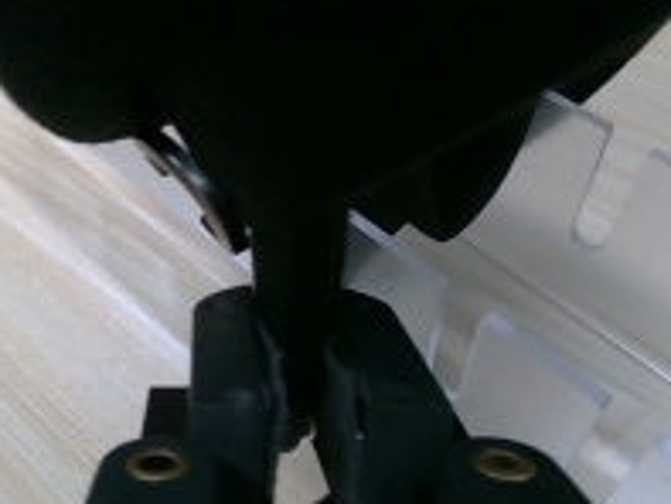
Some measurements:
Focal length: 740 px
[request] what depth is the point at 148,304 at
Measure in centimeters. Just the number.
[reply] 23.3
[request] Of the point at 73,263 and the point at 110,475, which lies nearer to the camera?
[reply] point at 110,475
[request] Is the point at 536,253 more than 20 cm from where the picture was taken?
[reply] Yes
[request] Measure the straight-line distance from the point at 110,475 to the point at 536,253. Measure in centimeters. Just the number.
[reply] 19.2
[request] From where this photo was taken, how far away is the point at 291,379? Measure in centimeters. Just the number.
[reply] 9.5
[request] How far into the scene is the point at 168,342, counting from the camera? Measure in centimeters. Just the number.
[reply] 22.5
[request] Range to the point at 202,485? Measure in centimeters. Just the number.
[reply] 6.8
